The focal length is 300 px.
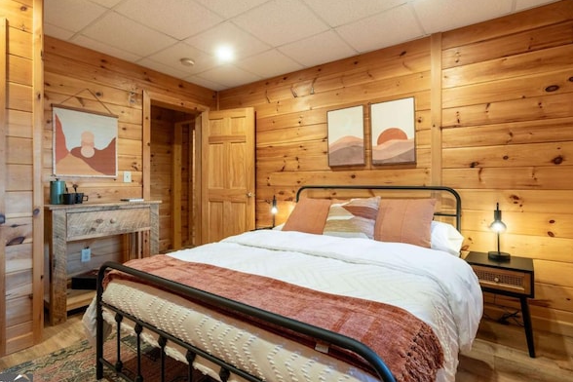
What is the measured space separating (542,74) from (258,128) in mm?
2804

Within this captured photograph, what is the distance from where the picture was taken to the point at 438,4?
2.23m

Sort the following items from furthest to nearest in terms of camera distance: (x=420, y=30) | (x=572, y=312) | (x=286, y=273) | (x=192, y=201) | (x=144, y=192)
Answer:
(x=192, y=201) > (x=144, y=192) > (x=420, y=30) > (x=572, y=312) > (x=286, y=273)

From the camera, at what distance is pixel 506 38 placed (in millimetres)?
2399

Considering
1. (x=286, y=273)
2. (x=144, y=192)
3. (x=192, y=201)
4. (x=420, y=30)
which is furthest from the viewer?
(x=192, y=201)

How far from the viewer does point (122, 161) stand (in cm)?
316

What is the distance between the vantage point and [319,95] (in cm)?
336

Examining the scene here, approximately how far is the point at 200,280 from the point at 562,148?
267 cm

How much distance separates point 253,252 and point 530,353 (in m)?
1.90

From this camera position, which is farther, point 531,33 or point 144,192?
point 144,192

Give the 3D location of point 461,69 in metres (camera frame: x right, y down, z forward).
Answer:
(1.51, -1.05, 2.57)

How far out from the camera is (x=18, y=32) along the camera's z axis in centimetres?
200

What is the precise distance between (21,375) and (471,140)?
353cm

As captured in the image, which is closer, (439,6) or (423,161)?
(439,6)

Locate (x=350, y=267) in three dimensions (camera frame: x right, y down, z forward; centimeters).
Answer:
(35, 42, 165)

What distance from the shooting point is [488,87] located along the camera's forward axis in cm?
245

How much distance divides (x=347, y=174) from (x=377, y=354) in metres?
2.43

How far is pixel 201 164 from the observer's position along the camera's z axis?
408 cm

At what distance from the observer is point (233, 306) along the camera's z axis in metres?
1.03

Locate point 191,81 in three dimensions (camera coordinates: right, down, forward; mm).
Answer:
(-1239, -1429, 3823)

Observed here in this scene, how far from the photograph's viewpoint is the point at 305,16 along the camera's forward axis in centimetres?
237

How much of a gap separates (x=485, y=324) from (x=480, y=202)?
3.19 ft

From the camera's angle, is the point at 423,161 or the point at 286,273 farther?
the point at 423,161
